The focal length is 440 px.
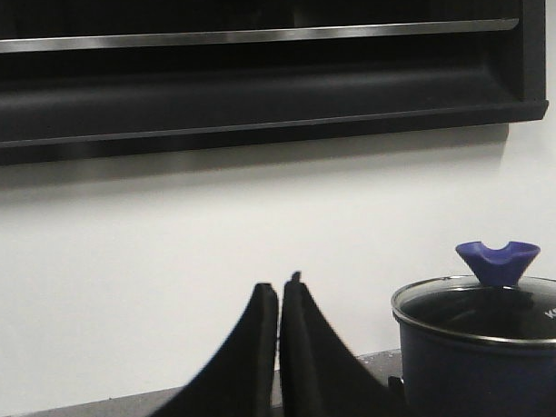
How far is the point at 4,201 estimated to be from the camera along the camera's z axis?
0.529 meters

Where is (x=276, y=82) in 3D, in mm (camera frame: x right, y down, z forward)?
(-2, -161, 560)

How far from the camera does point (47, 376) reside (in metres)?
0.556

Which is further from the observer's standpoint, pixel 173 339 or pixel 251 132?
pixel 173 339

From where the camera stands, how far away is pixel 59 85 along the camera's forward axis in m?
0.511

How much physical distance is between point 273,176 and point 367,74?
18.5cm

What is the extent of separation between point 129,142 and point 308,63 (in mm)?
247

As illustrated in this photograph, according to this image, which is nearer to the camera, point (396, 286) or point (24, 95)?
point (24, 95)

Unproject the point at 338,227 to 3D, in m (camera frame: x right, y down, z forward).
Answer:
(0.084, 0.026, 0.621)

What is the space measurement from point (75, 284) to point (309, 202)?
1.020 ft

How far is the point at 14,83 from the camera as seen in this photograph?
50.0cm

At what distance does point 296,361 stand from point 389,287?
59.2 centimetres

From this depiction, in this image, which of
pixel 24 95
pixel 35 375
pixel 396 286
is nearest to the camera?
pixel 24 95

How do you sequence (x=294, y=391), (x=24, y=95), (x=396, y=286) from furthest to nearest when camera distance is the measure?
(x=396, y=286) > (x=24, y=95) > (x=294, y=391)

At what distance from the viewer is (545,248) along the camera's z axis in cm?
68.4

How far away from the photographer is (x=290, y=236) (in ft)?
1.994

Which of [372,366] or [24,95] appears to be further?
[372,366]

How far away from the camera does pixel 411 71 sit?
1.964 feet

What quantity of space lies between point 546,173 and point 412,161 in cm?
21.9

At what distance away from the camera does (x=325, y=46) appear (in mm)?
572

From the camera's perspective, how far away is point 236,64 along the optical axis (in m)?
0.550

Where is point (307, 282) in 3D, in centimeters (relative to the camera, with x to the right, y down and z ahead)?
(4.1, 10.2, 61.7)

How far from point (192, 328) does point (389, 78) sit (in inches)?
16.49
